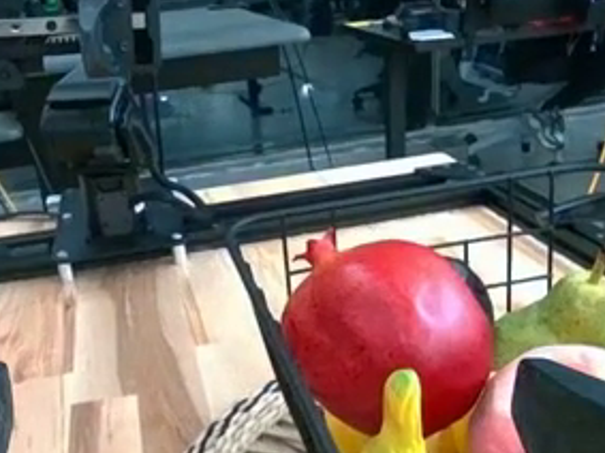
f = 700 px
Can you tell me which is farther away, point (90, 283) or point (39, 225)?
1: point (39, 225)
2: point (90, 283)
1: point (39, 225)
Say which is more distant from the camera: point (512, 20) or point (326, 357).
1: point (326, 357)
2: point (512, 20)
2: point (512, 20)
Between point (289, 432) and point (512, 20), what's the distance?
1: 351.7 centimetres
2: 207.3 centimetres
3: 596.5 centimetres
2: 207.3 centimetres
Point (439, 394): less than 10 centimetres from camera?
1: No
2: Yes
1: No
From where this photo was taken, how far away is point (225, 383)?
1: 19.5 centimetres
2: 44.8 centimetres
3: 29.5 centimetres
2: 44.8 centimetres
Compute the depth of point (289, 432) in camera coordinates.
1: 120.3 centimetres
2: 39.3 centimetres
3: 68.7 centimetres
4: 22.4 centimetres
2: 39.3 centimetres
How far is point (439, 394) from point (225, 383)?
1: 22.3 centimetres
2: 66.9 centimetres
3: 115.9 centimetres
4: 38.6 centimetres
1: 22.3 centimetres
